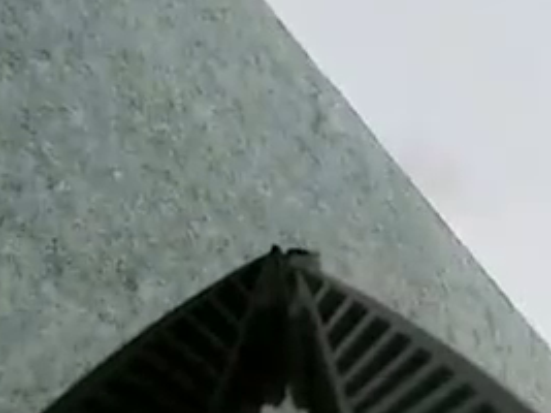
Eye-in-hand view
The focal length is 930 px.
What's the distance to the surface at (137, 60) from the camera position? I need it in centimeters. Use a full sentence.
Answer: The z-distance from the camera to the surface at (137, 60) is 33.2 cm.
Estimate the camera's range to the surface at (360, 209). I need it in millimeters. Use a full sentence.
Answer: The surface at (360, 209) is at a depth of 427 mm.
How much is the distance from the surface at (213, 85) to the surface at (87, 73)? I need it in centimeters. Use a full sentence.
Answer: The distance from the surface at (213, 85) to the surface at (87, 73) is 7.3 cm.
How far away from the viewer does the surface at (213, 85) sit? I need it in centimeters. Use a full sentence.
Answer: The camera sees the surface at (213, 85) at a depth of 36.9 cm.
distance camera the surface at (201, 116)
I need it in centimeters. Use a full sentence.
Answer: The estimated depth of the surface at (201, 116) from the camera is 35.1 cm.
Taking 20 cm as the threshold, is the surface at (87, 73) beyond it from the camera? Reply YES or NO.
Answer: YES
